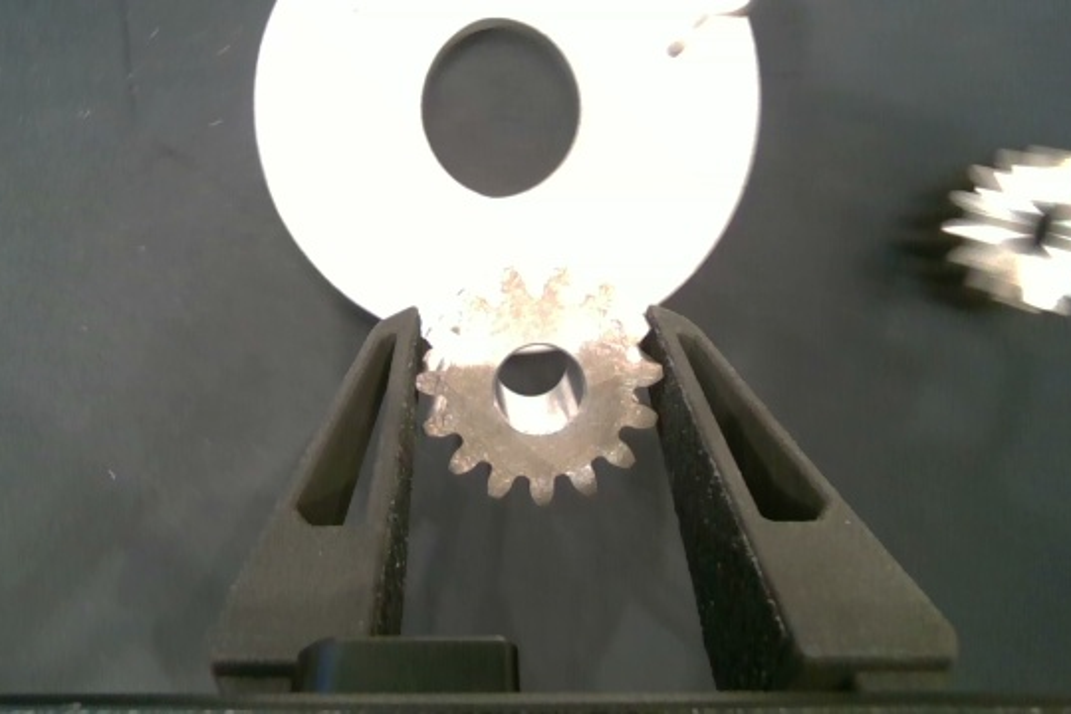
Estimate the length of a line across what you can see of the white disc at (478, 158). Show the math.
Real size ≈ 13.9 cm
Edges: (262, 158), (750, 158)
Size in pixels = 750 − 262 = 488 px
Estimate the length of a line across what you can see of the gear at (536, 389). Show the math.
Real size ≈ 3.8 cm
Edges: (476, 294), (594, 480)
Size in pixels = √((594 − 476)² + (480 − 294)²) = 220 px
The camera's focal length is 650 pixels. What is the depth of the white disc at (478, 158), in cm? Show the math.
Distance from the camera = focal length × real size ÷ size in pixels = 650 × 13.9 ÷ 488 = 18.5 cm
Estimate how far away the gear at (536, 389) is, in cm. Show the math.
Distance from the camera = focal length × real size ÷ size in pixels = 650 × 3.8 ÷ 220 = 11.2 cm
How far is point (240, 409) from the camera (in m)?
0.195
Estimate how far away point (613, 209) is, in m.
0.184
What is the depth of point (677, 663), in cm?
20.1
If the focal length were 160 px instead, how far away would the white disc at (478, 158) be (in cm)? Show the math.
Distance from the camera = focal length × real size ÷ size in pixels = 160 × 13.9 ÷ 488 = 4.6 cm
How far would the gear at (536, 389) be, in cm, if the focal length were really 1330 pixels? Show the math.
Distance from the camera = focal length × real size ÷ size in pixels = 1330 × 3.8 ÷ 220 = 23.0 cm
